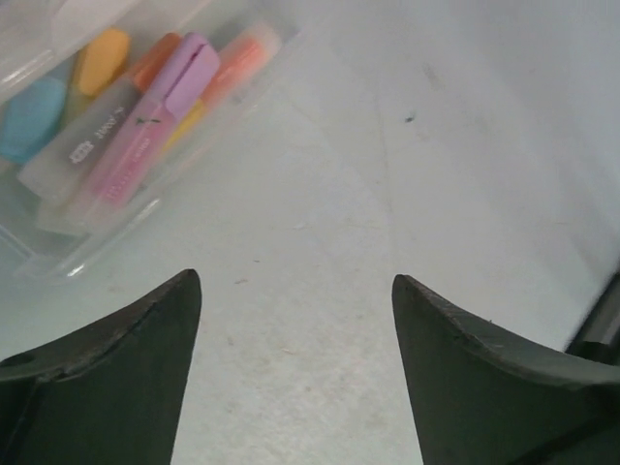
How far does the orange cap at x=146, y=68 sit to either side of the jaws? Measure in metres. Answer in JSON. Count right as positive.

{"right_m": -0.078}

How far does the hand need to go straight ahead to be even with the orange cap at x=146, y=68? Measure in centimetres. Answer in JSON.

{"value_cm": 12.5}

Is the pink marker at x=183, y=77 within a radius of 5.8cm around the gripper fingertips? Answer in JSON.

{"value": false}

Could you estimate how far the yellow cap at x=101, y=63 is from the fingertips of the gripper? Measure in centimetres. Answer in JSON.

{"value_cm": 16.7}

